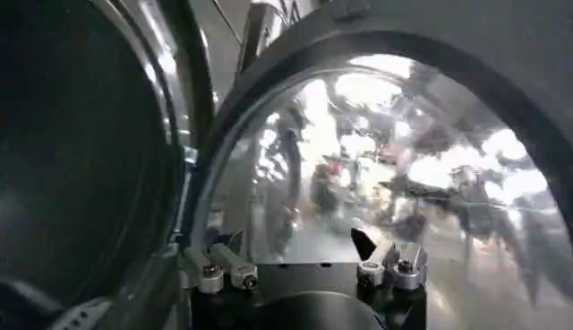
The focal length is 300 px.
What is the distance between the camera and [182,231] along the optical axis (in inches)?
18.41

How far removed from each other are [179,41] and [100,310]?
1.220ft

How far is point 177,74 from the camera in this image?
0.416 meters

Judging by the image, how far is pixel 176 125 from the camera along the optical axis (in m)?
0.442

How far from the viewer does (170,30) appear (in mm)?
382

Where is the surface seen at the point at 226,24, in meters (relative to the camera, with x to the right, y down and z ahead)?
(-0.107, -0.252, 0.516)

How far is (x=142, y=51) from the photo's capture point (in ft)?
1.169

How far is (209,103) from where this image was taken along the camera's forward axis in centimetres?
47.7

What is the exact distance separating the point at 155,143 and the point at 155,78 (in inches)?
3.80

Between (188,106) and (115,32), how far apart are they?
0.142 m

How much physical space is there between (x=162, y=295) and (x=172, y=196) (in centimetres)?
14.2

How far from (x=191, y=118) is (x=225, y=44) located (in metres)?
0.161

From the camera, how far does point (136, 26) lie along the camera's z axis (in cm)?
33.9

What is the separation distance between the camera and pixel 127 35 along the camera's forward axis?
0.334 m

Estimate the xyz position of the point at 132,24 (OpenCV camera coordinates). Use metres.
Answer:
(-0.176, -0.164, 0.334)

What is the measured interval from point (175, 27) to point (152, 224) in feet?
0.952

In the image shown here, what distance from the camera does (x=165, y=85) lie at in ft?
1.325

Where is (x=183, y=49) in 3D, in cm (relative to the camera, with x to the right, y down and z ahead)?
(-14.4, -16.6, 41.0)
